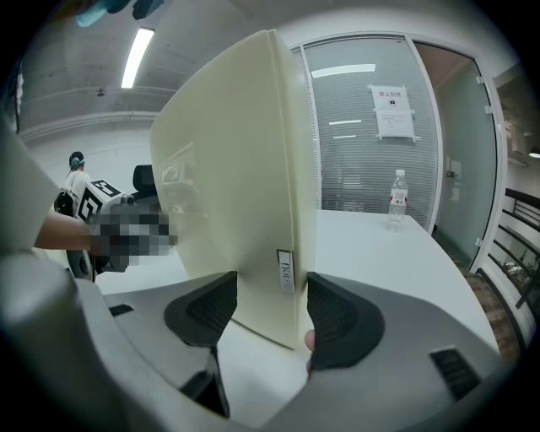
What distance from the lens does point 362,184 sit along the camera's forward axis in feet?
2.69

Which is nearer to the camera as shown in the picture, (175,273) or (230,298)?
(230,298)

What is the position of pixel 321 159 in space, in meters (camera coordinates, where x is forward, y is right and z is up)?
(0.923, 0.398, 0.429)

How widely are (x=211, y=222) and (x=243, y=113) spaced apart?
0.09 meters

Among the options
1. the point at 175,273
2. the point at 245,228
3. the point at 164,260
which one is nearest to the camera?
the point at 245,228

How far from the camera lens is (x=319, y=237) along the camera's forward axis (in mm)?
385

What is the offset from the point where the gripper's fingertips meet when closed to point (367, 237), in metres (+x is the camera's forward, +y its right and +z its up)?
(0.233, 0.305, -0.019)

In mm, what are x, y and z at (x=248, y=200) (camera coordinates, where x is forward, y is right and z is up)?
(86, -16, 10)

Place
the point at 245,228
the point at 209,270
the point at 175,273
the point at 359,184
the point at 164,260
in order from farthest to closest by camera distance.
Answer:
the point at 359,184
the point at 164,260
the point at 175,273
the point at 209,270
the point at 245,228

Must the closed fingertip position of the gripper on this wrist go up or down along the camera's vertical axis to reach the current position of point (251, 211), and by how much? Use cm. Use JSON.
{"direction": "up", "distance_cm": 5.5}

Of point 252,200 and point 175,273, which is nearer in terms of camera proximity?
point 252,200

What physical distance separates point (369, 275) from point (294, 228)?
26.2cm

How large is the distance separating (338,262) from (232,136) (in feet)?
1.02

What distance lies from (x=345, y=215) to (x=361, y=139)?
659mm

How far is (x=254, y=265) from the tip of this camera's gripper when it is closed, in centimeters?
1.6

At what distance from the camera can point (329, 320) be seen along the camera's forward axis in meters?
0.06

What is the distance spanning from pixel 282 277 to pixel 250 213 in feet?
0.17

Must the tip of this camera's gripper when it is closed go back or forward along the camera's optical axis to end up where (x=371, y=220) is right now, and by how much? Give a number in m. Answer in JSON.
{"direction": "forward", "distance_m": 0.326}

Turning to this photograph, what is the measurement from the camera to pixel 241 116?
69mm

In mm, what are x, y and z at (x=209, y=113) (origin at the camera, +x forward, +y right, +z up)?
(79, -48, 79)

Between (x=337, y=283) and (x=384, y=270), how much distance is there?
266mm

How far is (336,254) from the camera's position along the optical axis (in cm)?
29.7

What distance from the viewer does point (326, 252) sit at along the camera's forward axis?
12.20 inches

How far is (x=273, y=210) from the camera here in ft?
0.26

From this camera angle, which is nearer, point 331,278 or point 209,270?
point 331,278

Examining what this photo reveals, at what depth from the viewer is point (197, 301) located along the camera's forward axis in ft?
0.17

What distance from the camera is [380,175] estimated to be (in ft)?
2.39
